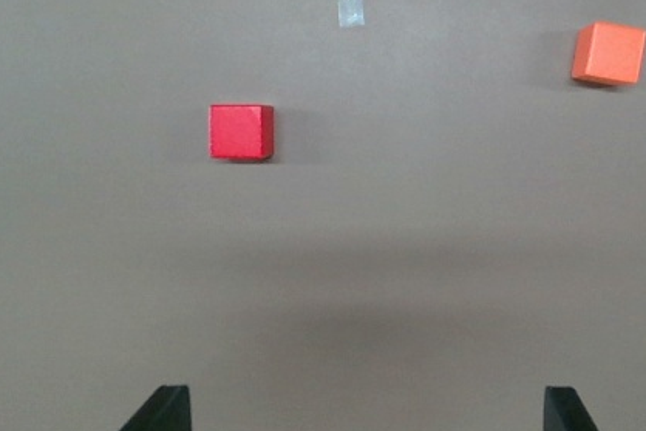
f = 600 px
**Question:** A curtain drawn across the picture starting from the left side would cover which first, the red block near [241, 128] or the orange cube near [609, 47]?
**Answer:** The red block.

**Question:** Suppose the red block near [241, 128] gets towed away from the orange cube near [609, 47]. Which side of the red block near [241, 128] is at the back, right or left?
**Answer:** Right.

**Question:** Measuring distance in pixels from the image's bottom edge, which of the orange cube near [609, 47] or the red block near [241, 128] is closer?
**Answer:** The red block.

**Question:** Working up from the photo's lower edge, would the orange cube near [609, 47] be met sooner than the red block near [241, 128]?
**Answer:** No.

